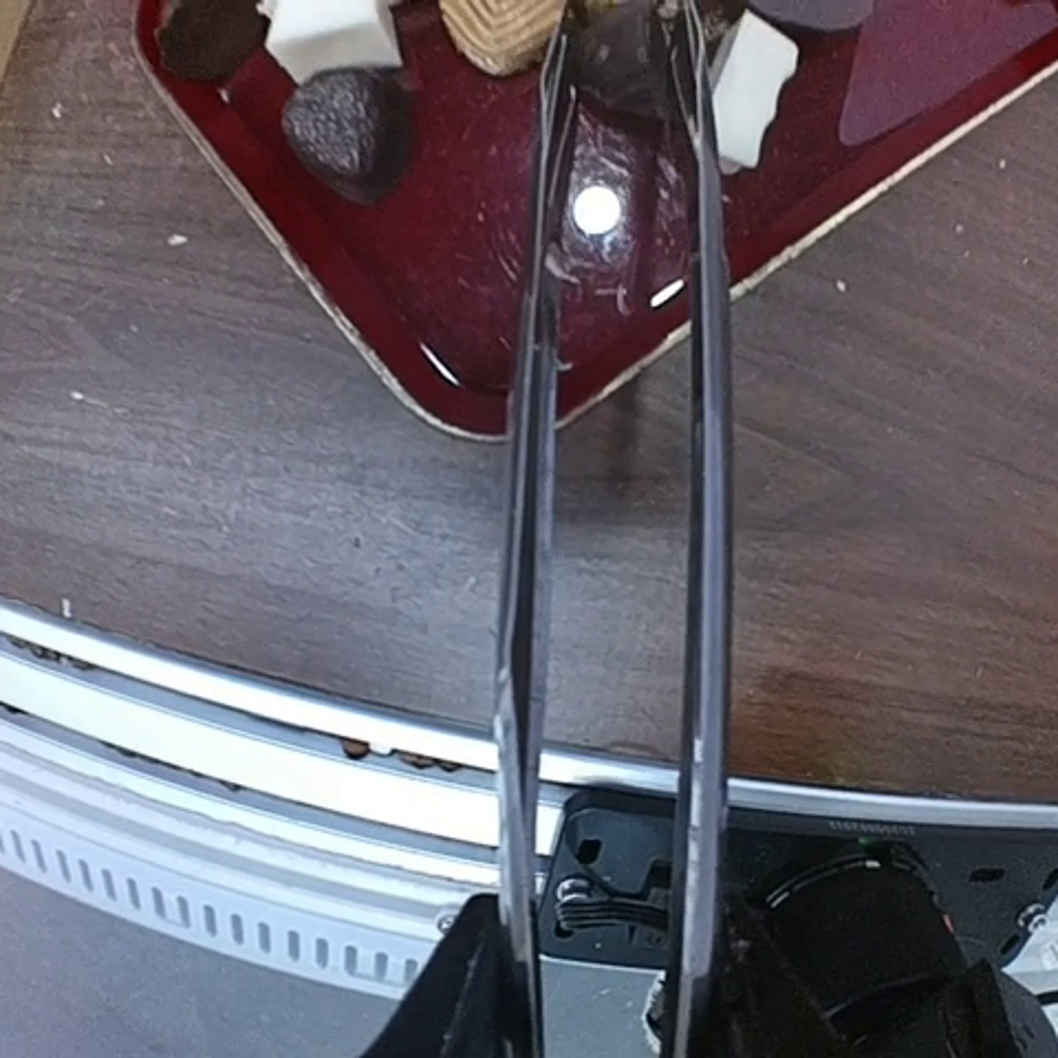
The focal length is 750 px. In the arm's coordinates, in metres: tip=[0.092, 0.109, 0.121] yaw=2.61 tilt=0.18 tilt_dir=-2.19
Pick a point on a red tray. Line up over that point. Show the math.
Red tray: at (413, 270)
Going straight down, the gripper lands at: (594, 626)
Error right in the image ≈ -0.042 m
Error up in the image ≈ 0.096 m
Image right, in the arm's axes = (cos(yaw), sin(yaw)) = (cos(2.61), sin(2.61)) = (-0.862, 0.507)
Image up, in the arm's axes = (-sin(yaw), cos(yaw)) = (-0.507, -0.862)
Move = error right * image right + error up * image up = -0.042 * (-0.862, 0.507) + 0.096 * (-0.507, -0.862) = (-0.012, -0.104) m
Goal = tip + move = (0.092, 0.109) + (-0.012, -0.104) = (0.080, 0.005) m
Distance to move = sqrt((-0.012)^2 + (-0.104)^2) = 0.105 m
Lined up before the move (within 0.02 m)? 0.105 >= 0.02, so no
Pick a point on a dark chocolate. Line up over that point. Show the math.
Dark chocolate: at (344, 120)
Going straight down, the gripper lands at: (594, 626)
Error right in the image ≈ -0.055 m
Error up in the image ≈ 0.130 m
Image right, in the arm's axes = (cos(yaw), sin(yaw)) = (cos(2.61), sin(2.61)) = (-0.862, 0.507)
Image up, in the arm's axes = (-sin(yaw), cos(yaw)) = (-0.507, -0.862)
Move = error right * image right + error up * image up = -0.055 * (-0.862, 0.507) + 0.130 * (-0.507, -0.862) = (-0.018, -0.140) m
Goal = tip + move = (0.092, 0.109) + (-0.018, -0.140) = (0.074, -0.031) m
Distance to move = sqrt((-0.018)^2 + (-0.140)^2) = 0.141 m
Lined up before the move (within 0.02 m)? 0.141 >= 0.02, so no
